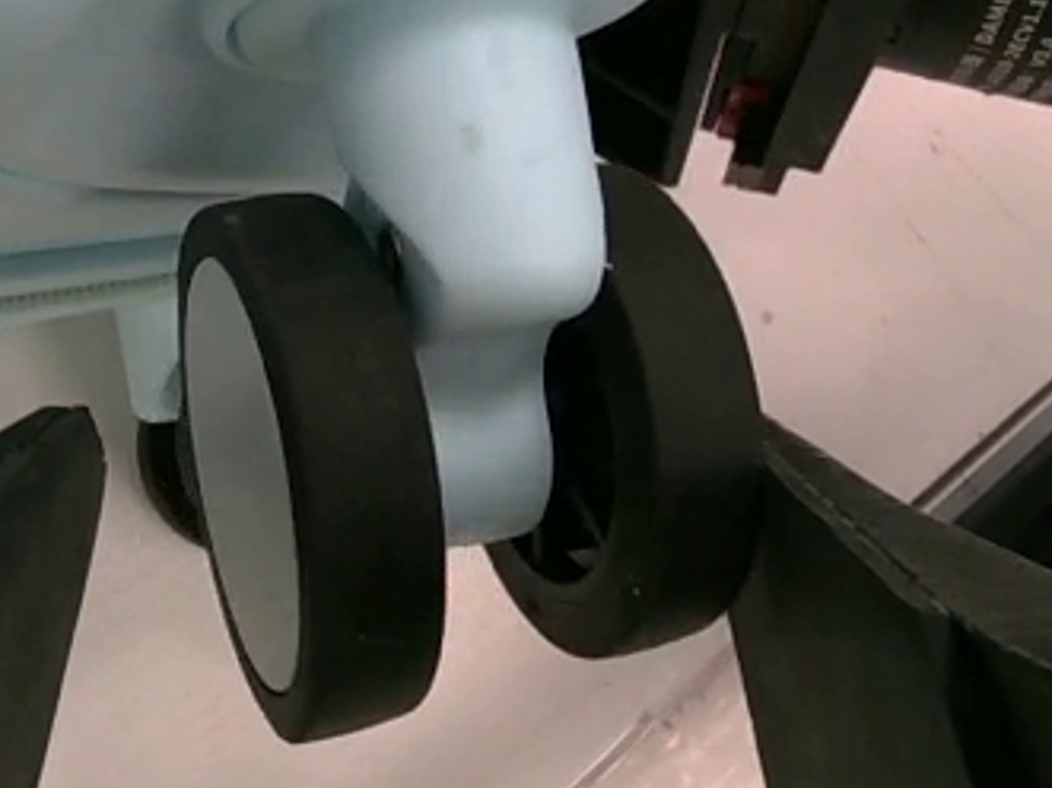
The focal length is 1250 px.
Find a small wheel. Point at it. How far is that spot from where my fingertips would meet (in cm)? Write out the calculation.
Where the fingertips would meet: pixel (401, 433), depth ≈ 14.9 cm
Small wheel: pixel (637, 563), depth ≈ 12.2 cm
Ahead = object depth − fingertip depth = 12.2 − 14.9 = -2.7 cm
Right of the fingertips ≈ 2.4 cm
Down from the fingertips ≈ 1.0 cm
Distance = √(ahead² + right² + down²) = √((-2.7)² + 2.4² + 1.0²) = 3.7 cm
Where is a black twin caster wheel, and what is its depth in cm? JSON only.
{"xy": [309, 484], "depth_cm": 11.0}
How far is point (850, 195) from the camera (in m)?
0.397
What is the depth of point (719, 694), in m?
0.354
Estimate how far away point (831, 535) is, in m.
0.102
